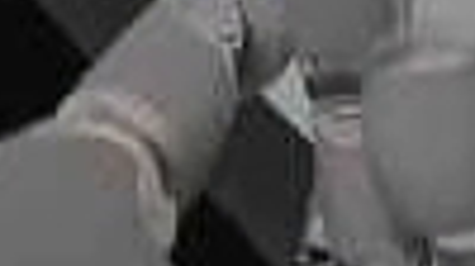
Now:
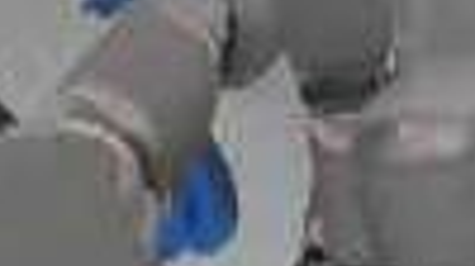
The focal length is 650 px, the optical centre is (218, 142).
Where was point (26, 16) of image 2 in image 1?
out of view
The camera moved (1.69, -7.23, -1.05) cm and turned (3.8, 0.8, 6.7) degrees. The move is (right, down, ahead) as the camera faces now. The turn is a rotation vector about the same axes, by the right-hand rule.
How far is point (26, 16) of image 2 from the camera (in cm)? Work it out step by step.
Same point in image 1: out of view, so can't triangulate
Estimated depth ≈ 32.7 cm
